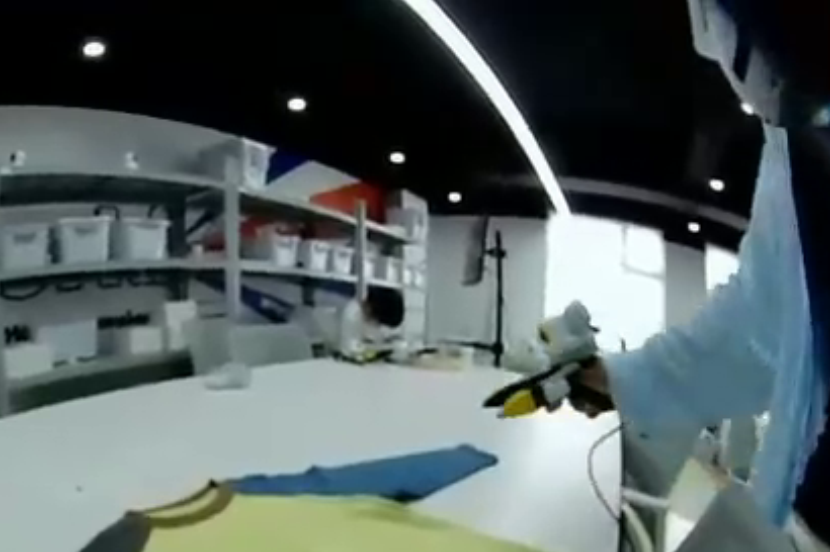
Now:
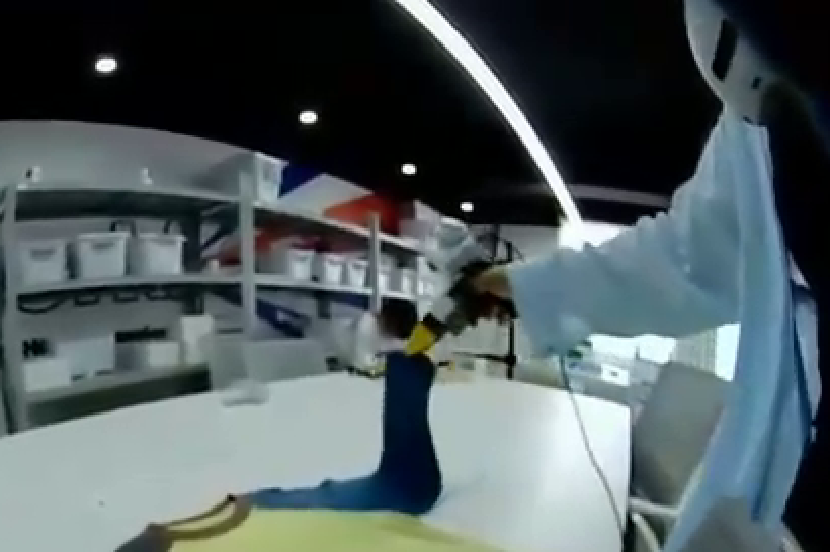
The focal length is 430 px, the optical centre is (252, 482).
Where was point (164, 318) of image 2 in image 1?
[148, 303]
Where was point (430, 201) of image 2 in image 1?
[418, 190]
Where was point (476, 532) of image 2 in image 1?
[467, 521]
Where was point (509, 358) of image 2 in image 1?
[496, 347]
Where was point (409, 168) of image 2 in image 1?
[398, 157]
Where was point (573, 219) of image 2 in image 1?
[563, 211]
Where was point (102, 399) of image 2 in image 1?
[83, 385]
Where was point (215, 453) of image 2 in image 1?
[197, 439]
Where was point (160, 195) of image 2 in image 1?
[146, 180]
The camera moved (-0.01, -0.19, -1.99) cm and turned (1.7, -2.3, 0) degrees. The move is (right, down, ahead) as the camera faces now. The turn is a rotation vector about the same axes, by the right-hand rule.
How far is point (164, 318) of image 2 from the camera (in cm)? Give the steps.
Same point in image 1: (148, 303)
Lens distortion: too large to triangulate
Depth ≈ 292.4 cm
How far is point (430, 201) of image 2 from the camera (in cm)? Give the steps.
Same point in image 1: (418, 190)
Lens distortion: too large to triangulate
Depth ≈ 424.0 cm
